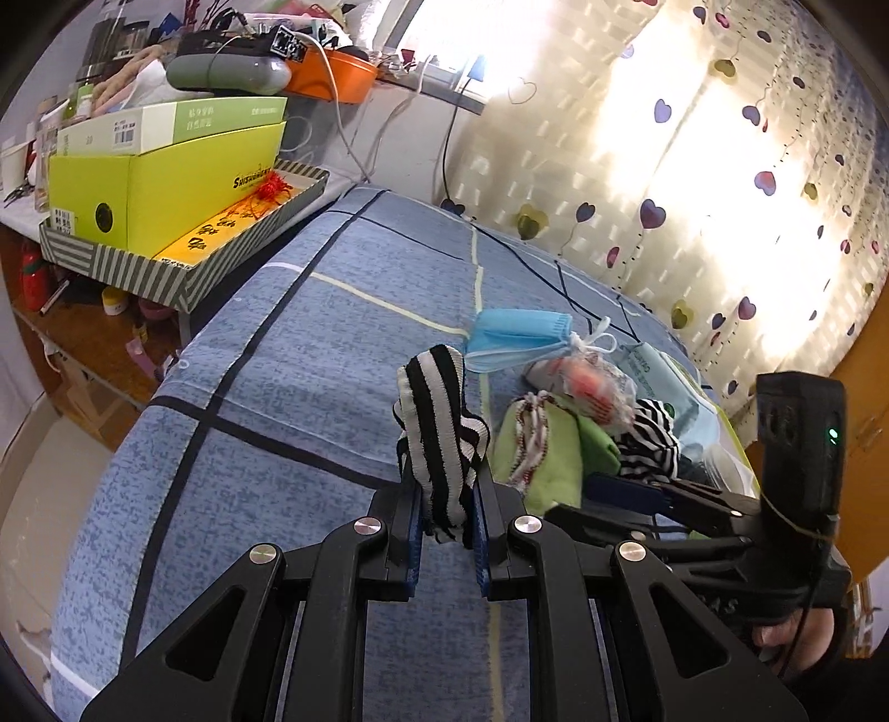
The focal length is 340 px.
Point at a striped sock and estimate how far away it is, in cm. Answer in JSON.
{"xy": [438, 438], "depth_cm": 9.7}
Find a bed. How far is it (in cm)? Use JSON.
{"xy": [289, 400], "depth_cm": 17.3}
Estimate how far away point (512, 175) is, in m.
0.51
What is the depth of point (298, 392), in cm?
17.9
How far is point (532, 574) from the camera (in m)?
0.07
